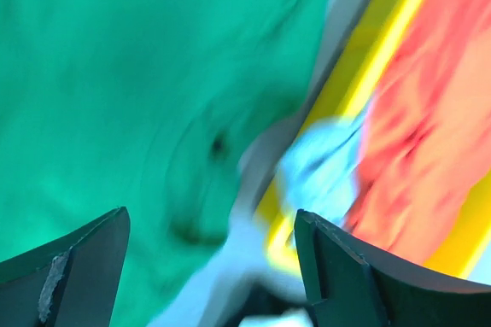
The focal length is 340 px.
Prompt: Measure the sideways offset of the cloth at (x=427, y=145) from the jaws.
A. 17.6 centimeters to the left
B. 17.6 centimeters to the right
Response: B.

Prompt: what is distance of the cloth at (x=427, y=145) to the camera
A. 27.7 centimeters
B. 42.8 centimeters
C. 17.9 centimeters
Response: A.

